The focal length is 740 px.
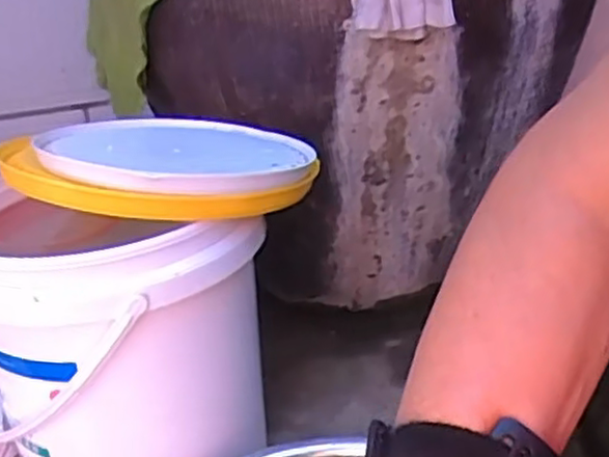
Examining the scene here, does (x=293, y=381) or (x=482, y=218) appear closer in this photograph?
(x=482, y=218)

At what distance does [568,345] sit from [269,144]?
0.511 meters

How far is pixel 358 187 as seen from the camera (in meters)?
0.884

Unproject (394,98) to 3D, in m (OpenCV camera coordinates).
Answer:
(0.097, -0.140, 0.795)

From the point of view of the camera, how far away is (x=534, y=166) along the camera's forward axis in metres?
0.311

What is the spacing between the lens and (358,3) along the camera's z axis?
730 mm

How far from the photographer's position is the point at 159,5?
0.792m

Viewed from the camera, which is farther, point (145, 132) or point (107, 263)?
point (145, 132)

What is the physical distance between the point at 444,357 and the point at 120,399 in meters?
0.415

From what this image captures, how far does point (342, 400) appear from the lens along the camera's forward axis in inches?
35.36

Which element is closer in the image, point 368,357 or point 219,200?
point 219,200

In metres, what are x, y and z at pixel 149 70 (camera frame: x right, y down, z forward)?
(-0.183, -0.188, 0.866)

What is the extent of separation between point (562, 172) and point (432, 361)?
0.304ft

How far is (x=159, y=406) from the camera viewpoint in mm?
660

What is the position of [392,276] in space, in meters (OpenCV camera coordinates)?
(0.120, 0.066, 1.012)

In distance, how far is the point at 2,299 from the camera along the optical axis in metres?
0.569

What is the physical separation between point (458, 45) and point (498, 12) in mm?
54

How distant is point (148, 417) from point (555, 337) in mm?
463

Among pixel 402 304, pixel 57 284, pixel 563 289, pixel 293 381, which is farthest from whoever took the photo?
pixel 402 304

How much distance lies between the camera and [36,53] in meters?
1.305

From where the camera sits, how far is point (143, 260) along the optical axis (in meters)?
0.579

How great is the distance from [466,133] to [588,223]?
580mm

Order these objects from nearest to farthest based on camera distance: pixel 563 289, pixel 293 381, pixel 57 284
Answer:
pixel 563 289 → pixel 57 284 → pixel 293 381
